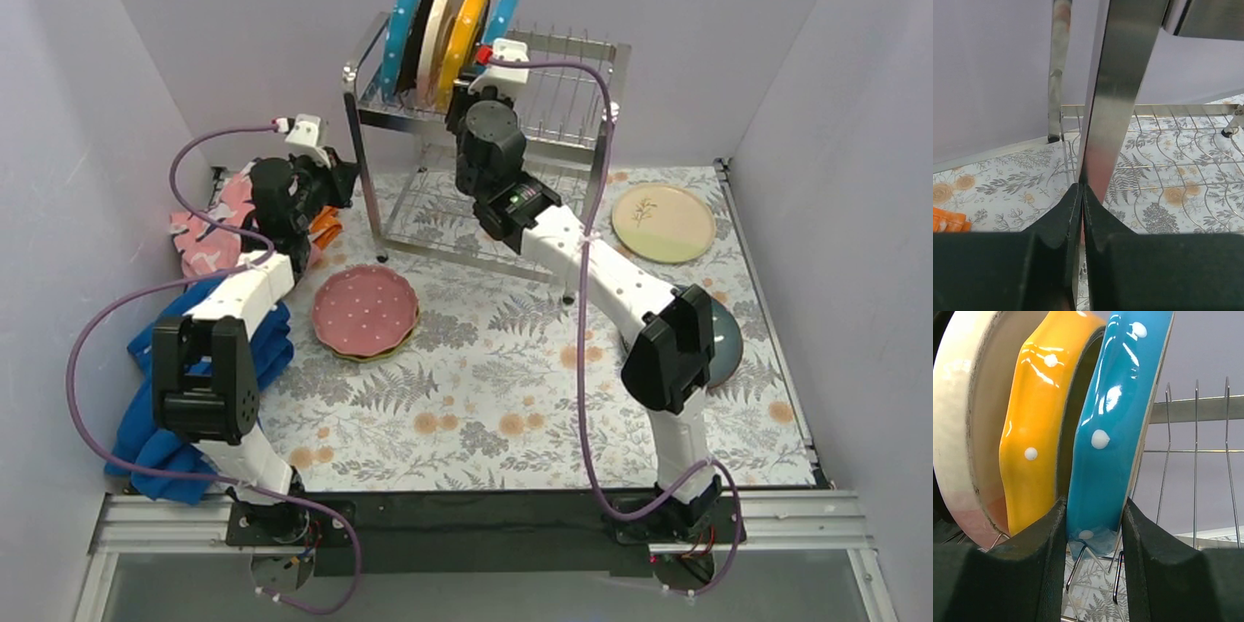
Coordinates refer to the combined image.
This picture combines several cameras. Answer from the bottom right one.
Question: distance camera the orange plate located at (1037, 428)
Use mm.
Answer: 114 mm.

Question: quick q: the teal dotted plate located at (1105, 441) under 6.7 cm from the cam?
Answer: No.

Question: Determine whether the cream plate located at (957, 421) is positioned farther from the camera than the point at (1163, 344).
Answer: Yes.

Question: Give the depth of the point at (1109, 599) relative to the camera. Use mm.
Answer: 496 mm.

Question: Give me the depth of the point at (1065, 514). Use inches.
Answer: 4.7 in.

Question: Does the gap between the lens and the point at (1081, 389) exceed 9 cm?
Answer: Yes.

